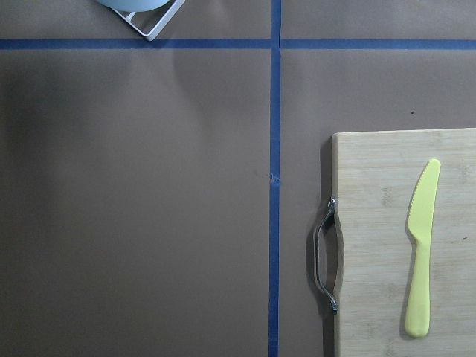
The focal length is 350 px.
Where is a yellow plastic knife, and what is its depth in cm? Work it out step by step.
Pixel: (420, 253)
Endpoints: (414, 337), (425, 165)
Size in pixels = sqrt((425 - 414)**2 + (337 - 165)**2) = 172 px
True size ~ 16.9 cm
Depth = focal length * true size / size in pixels = 350 * 16.9 / 172 = 34.4 cm
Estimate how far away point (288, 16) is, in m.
0.341
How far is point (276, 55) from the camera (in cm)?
34.3
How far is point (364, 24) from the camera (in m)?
0.341
